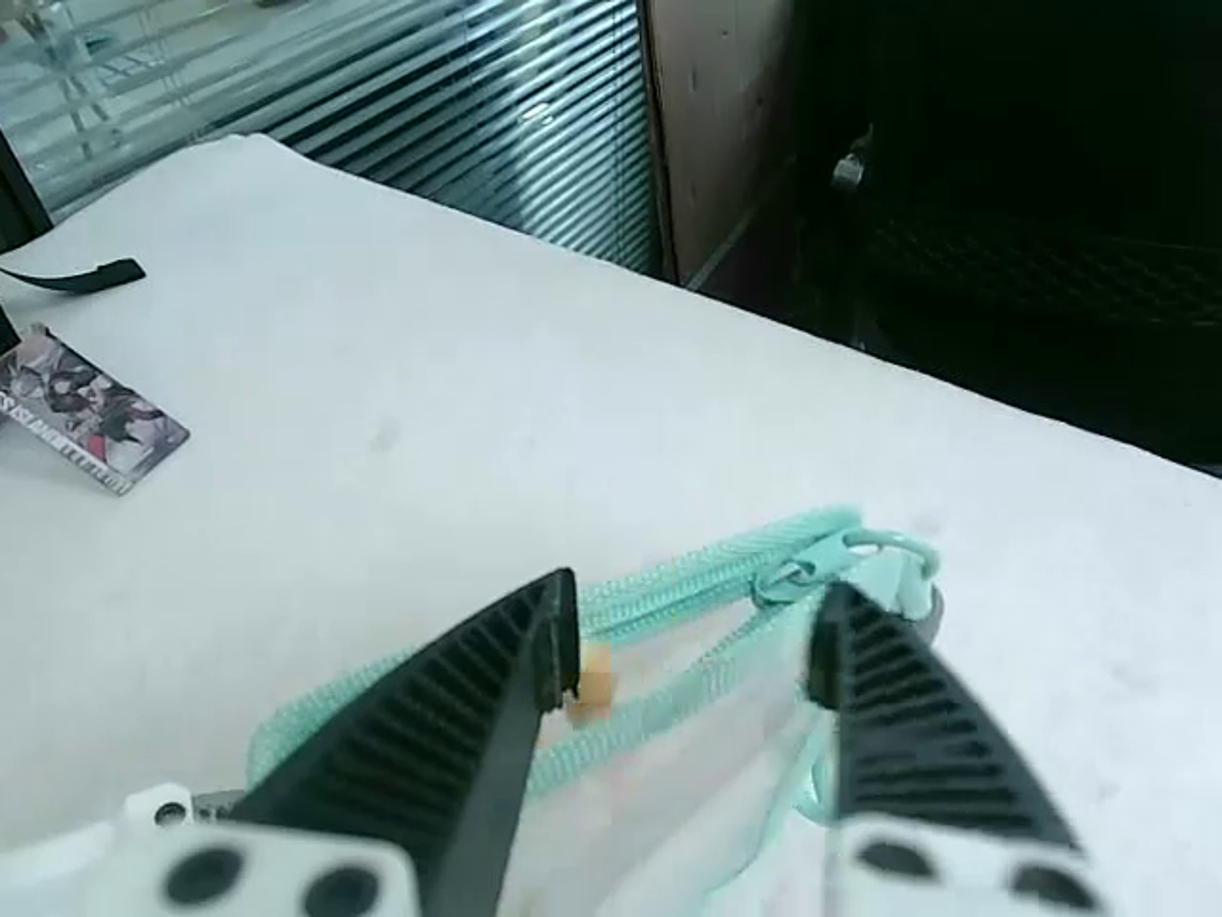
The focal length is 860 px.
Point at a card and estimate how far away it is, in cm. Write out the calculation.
Location: (86, 426)
Opposite edges: (57, 449), (109, 376)
Size in the image = √((109 - 57)² + (449 - 376)²) = 90 px
Actual size ≈ 4.9 cm
Distance = focal length × actual size / size in the image = 860 × 4.9 / 90 = 46.8 cm
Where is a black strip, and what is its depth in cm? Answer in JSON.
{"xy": [111, 276], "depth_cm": 58.4}
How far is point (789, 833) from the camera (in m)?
0.335
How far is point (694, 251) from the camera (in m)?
1.571
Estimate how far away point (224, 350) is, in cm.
54.5
